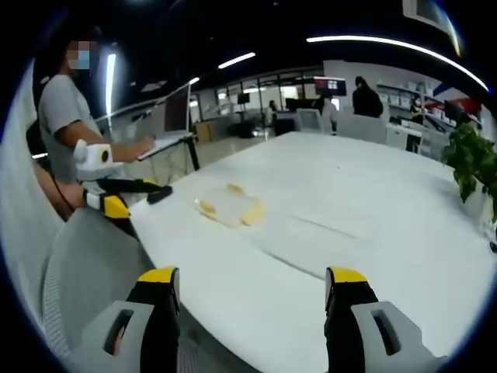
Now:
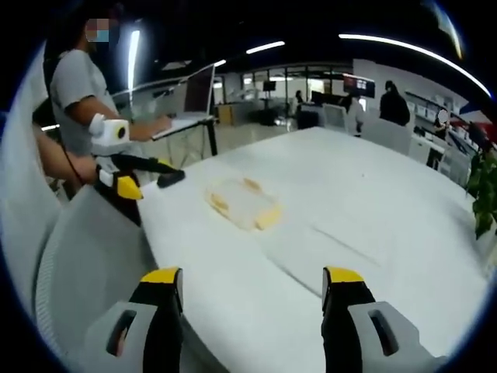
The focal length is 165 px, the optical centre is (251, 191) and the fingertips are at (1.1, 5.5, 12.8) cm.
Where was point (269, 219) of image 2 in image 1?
[254, 216]
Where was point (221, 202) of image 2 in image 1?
[209, 207]
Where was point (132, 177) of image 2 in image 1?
[119, 197]
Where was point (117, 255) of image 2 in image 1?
[119, 265]
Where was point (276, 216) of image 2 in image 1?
[260, 213]
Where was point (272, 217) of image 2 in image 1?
[257, 214]
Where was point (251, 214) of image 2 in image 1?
[238, 213]
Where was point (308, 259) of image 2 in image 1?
[295, 244]
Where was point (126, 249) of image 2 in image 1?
[127, 259]
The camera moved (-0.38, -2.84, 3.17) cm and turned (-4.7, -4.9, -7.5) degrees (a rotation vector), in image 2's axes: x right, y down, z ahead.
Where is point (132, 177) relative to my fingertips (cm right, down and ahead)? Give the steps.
In image 1: (119, 197)
Lens distortion: too large to triangulate
Depth by eye ~ 21.2 cm
Right of the camera ~ -19.0 cm
Down from the camera ~ -2.2 cm
From the fingertips = (right, down, depth) - fingertips = (-19.0, -2.2, 21.2) - (1.1, 5.5, 12.8) = (-20.1, -7.7, 8.4) cm
Would the fingertips close on that exact spot? no
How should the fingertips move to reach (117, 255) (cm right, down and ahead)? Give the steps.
In image 1: (119, 265)
Lens distortion: too large to triangulate
Depth by eye ~ 19.5 cm
Right of the camera ~ -22.8 cm
Down from the camera ~ 11.0 cm
From the fingertips = (right, down, depth) - fingertips = (-22.8, 11.0, 19.5) - (1.1, 5.5, 12.8) = (-23.9, 5.5, 6.7) cm
Would the fingertips close on that exact spot? no
